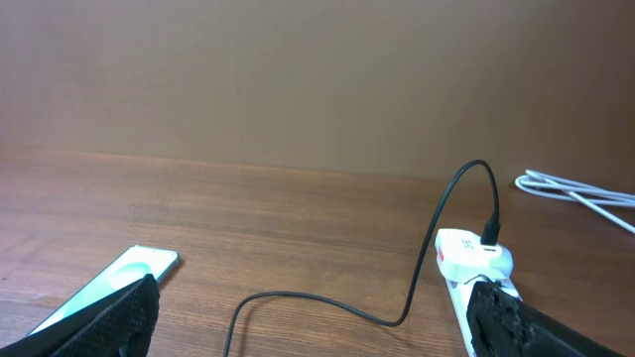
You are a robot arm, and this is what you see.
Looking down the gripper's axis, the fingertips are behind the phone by nine inches.
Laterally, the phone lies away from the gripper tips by eight inches left.
